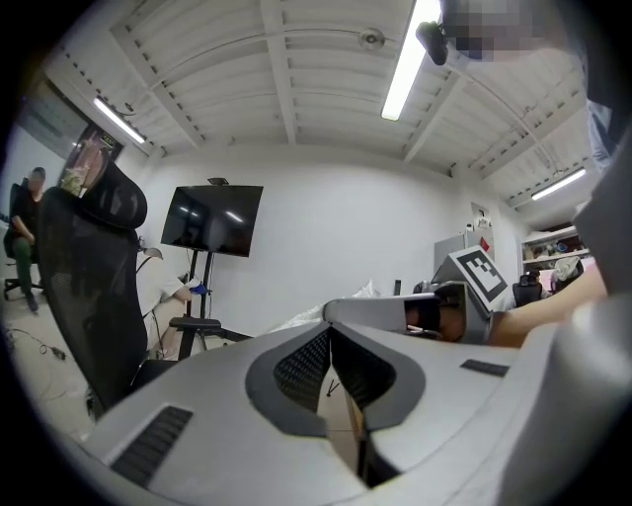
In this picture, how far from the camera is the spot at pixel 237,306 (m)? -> around 1.44 meters
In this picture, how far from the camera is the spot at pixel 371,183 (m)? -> around 1.72 meters
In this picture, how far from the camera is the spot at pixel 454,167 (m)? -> around 1.76 meters
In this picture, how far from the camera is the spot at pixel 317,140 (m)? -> around 1.82 meters
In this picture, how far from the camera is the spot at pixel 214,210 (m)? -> around 1.23 meters
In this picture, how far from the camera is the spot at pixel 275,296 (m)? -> around 1.48 meters
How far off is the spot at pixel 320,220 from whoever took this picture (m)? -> around 1.62 meters
